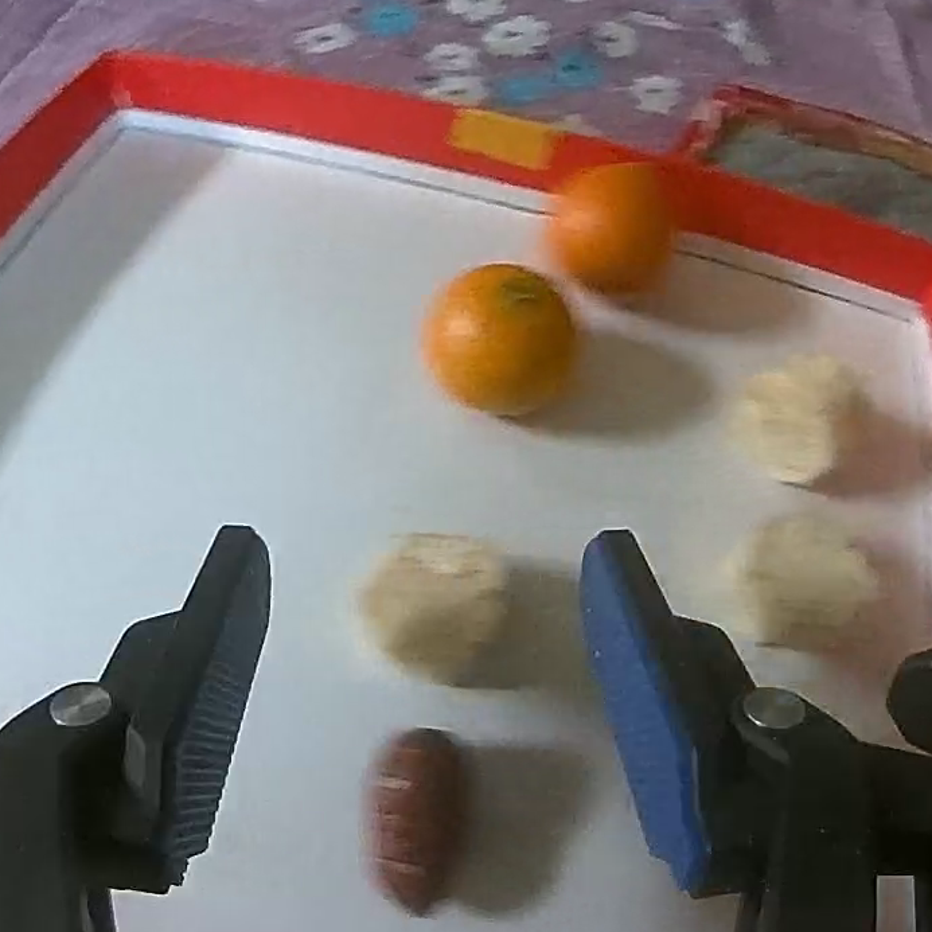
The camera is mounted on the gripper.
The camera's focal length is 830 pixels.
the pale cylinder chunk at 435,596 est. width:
25 millimetres
